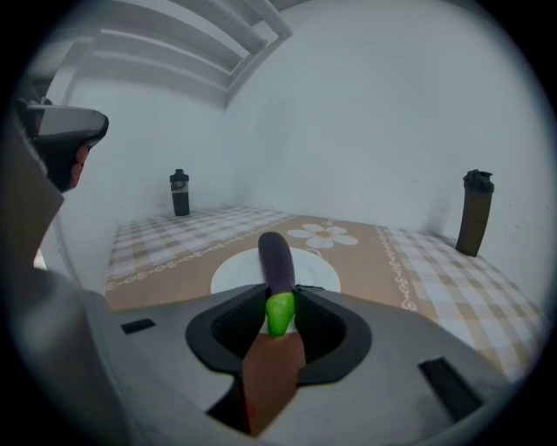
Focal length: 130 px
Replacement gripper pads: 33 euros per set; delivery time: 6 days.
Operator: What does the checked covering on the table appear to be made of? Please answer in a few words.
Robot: Fabric or a similar cloth-like material
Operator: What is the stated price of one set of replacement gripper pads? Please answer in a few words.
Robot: 33 euros per set
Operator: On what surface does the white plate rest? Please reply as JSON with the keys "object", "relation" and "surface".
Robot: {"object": "white plate", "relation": "on", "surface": "table with a checked covering"}
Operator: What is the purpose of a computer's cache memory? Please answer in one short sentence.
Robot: Cache memory stores frequently used data so that the processor can access it quickly.
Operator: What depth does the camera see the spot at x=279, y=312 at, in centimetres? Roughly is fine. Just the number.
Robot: 10
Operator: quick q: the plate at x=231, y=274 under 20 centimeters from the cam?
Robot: yes
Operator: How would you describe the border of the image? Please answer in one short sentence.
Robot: The corners of the image are dark, as is typical of a wide-angle or fisheye lens.
